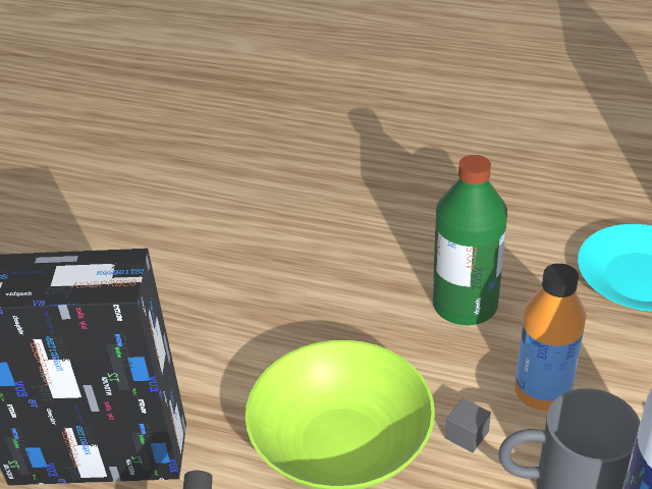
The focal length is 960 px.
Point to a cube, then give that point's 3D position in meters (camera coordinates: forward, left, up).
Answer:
(468, 425), at (0.865, -0.128, -0.163)

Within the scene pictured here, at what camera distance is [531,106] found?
4.288 feet

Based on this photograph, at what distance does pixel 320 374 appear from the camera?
92.8 cm

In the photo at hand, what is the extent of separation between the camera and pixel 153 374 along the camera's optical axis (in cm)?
77.6

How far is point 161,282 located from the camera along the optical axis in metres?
1.071

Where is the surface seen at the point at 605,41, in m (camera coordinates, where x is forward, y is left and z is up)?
(1.431, -0.417, 0.303)

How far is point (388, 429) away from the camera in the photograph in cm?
89.6

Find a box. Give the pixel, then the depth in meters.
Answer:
[86,371], 0.773 meters

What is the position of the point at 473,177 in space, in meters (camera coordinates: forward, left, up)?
(0.900, -0.138, 0.063)

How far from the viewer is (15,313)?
72.9 cm

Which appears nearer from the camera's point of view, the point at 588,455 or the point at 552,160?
the point at 588,455

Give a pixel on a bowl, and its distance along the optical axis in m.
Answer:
(339, 415), 0.913 m

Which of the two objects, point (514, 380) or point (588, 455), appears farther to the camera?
point (514, 380)

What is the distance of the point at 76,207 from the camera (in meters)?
1.182

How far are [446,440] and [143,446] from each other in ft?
0.908

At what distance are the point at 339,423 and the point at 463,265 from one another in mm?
197

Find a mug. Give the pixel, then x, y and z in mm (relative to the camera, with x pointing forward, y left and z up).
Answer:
(586, 435), at (851, -231, -170)

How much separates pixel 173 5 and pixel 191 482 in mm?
1047

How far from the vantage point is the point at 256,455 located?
2.907 feet

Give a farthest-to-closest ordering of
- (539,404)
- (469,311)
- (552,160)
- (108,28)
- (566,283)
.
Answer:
1. (108,28)
2. (552,160)
3. (469,311)
4. (539,404)
5. (566,283)

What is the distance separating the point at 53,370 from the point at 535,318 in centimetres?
41.4
